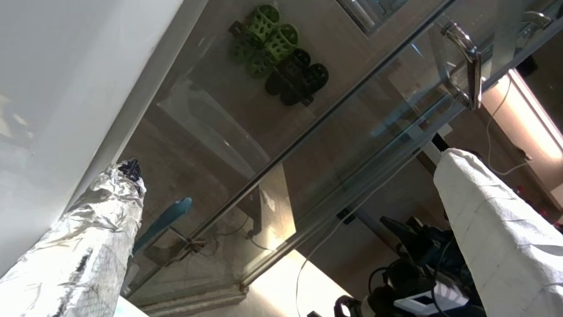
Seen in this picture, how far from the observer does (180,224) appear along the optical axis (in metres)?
0.811

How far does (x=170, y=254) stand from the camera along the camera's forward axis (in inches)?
32.36

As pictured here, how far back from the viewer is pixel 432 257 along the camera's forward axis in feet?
2.344

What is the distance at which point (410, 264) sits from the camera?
0.748m

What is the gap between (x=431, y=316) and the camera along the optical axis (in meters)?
0.728
